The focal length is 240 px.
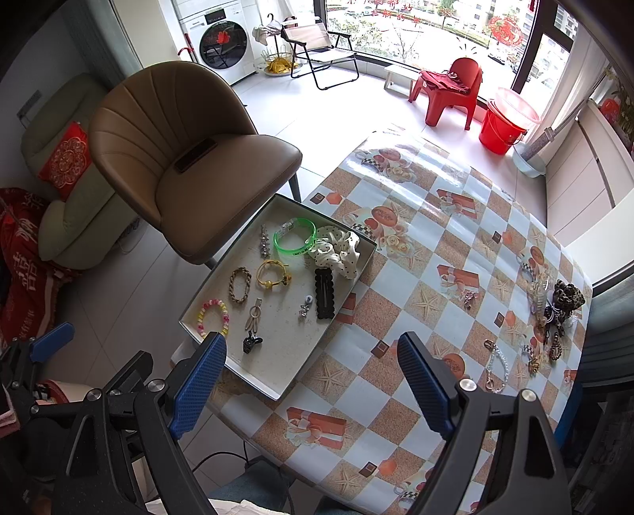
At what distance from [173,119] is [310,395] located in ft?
3.085

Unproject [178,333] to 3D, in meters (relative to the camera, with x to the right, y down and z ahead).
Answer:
(-0.602, 0.285, 0.967)

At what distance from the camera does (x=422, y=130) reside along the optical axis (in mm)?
1312

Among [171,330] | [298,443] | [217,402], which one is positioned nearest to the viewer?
[298,443]

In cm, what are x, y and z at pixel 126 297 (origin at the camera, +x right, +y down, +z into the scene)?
(-100.1, 14.7, 104.1)

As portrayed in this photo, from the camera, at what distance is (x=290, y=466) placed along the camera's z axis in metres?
0.291

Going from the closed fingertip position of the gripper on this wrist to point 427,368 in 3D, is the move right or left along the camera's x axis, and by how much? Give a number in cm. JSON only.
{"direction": "right", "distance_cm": 4.7}

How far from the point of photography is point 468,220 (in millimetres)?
426

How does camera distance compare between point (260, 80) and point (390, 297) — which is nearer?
point (390, 297)

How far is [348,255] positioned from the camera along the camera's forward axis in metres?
0.365

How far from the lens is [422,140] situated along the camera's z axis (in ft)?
1.660

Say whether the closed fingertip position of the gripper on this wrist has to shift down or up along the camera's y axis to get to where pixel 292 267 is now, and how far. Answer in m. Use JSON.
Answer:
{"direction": "up", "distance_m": 0.041}

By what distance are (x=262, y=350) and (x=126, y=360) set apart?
1.078 m

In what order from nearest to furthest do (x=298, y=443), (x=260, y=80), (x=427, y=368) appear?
(x=427, y=368) → (x=298, y=443) → (x=260, y=80)

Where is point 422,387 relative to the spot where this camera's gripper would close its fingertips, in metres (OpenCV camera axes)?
(0.046, 0.012, -0.043)

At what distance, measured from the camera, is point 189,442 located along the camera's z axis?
78.4 centimetres

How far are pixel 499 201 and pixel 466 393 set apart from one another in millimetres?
568

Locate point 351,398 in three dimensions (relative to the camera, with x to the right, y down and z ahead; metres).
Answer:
(0.062, 0.196, 0.335)

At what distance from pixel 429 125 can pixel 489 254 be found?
55.92 inches

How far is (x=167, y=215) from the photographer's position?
2.121 ft

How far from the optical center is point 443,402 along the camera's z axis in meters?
0.068

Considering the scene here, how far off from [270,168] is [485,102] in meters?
1.911

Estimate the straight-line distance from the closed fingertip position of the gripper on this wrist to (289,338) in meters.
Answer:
0.256

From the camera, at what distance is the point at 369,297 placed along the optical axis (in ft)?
1.284

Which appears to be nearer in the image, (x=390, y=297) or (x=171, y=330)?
(x=390, y=297)

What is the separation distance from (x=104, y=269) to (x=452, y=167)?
1.754 metres

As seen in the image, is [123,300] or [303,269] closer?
[303,269]
